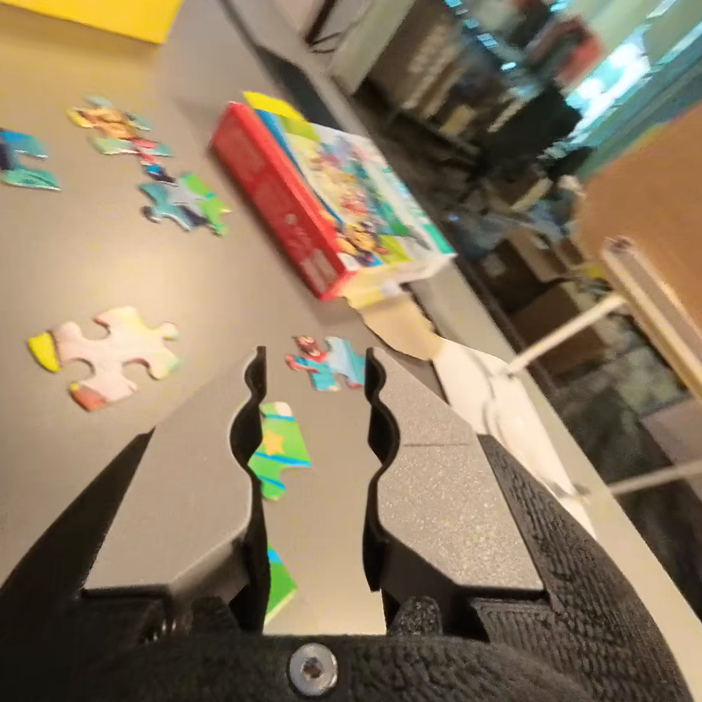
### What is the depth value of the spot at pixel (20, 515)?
~138 millimetres

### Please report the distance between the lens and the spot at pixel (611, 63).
~5316 millimetres

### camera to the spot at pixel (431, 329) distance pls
~432 millimetres

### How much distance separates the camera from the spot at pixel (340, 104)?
~672 millimetres

